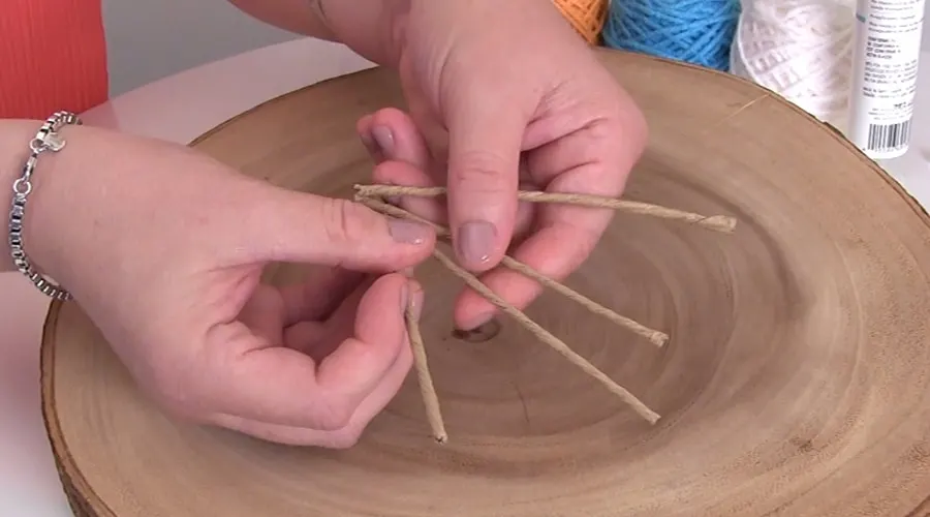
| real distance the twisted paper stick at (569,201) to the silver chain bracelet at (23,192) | 185 millimetres |
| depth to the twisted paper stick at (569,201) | 608 millimetres |
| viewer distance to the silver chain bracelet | 582 millimetres |
